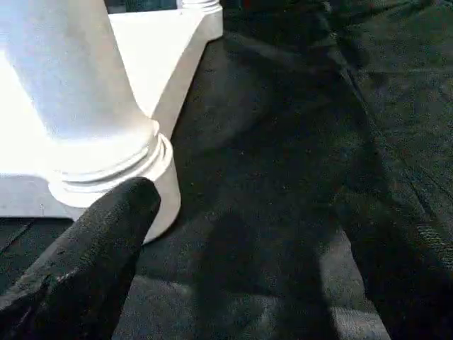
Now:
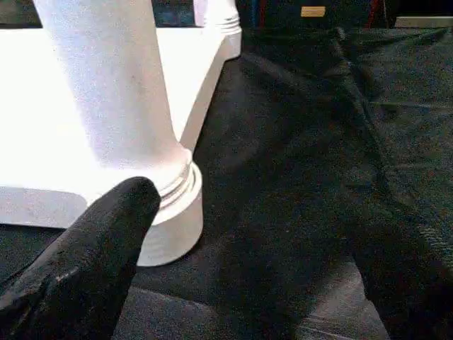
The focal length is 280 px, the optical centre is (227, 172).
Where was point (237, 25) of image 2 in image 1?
[217, 3]
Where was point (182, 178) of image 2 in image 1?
[148, 149]
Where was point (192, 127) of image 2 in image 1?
[170, 105]
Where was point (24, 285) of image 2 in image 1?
on the gripper
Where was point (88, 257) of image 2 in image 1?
on the gripper
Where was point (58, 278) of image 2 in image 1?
on the gripper
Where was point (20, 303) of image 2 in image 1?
on the gripper
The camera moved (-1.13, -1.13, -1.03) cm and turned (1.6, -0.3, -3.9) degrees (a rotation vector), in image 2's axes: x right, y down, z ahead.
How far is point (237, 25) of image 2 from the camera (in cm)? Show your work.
Same point in image 1: (217, 3)
Lens distortion: small
With the camera's turn undone = (217, 3) rotated by (-1.6, 0.3, 3.9) degrees = (230, 13)
Parallax in y = 13 - 25 = -12 px
Pixels from centre = 13 - 172 = -159 px
Depth = (focal length * move down - pixels from centre * move ahead) / parallax = (280 * (-1.13) - (-159) * (-1.03)) / (-12) = (-316.4 - 163.77) / (-12) = -480.17 / (-12) = 40.0 cm
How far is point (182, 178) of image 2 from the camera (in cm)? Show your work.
Same point in image 1: (148, 149)
Lens distortion: small
With the camera's turn undone = (148, 149) rotated by (-1.6, 0.3, 3.9) degrees = (151, 152)
Parallax in x = 151 - 182 = -31 px
Pixels from centre = 151 - 227 = -76 px
Depth = (focal length * move right - pixels from centre * move ahead) / parallax = (280 * (-1.13) - (-76) * (-1.03)) / (-31) = (-316.4 - 78.28) / (-31) = -394.68 / (-31) = 12.7 cm
